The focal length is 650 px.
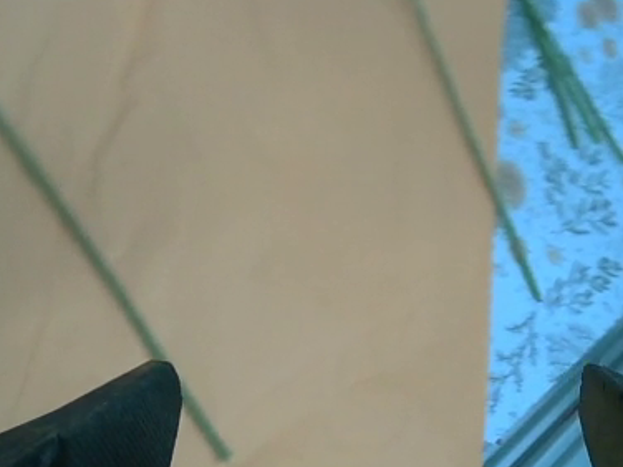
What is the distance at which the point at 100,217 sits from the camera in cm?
35.9

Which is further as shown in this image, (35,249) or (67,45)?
(67,45)

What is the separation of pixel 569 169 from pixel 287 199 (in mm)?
276

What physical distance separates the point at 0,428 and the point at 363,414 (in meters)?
0.20

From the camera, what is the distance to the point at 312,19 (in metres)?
0.47

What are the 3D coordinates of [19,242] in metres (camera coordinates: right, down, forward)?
(-0.145, 0.005, 0.337)

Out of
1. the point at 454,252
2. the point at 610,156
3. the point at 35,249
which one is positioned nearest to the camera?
the point at 35,249

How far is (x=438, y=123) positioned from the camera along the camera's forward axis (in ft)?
1.62

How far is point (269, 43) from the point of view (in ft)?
1.46

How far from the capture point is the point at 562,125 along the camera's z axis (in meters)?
0.56

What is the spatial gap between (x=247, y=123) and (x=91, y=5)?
108 millimetres

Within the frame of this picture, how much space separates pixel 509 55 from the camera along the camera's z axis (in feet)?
1.83

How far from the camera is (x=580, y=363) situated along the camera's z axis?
1.600 ft

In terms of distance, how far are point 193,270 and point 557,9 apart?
446 mm

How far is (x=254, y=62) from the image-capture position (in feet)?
1.42

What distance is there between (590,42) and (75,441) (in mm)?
640

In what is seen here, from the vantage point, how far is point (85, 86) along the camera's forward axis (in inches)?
14.90

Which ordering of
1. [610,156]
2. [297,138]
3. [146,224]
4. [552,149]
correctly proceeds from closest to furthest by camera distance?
[146,224] → [297,138] → [552,149] → [610,156]

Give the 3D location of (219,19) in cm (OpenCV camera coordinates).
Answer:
(-5.7, -13.5, 43.3)

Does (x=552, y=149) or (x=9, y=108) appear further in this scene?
(x=552, y=149)

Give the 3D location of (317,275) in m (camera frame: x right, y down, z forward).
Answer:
(0.004, 0.027, 0.406)

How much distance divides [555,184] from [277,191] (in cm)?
25.8

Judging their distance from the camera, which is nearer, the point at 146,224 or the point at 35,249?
the point at 35,249
